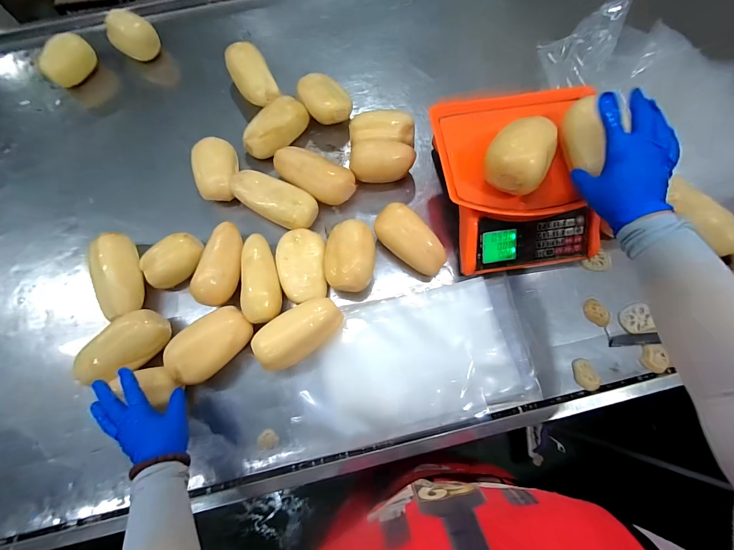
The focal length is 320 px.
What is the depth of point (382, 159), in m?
0.581
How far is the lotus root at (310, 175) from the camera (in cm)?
62.0
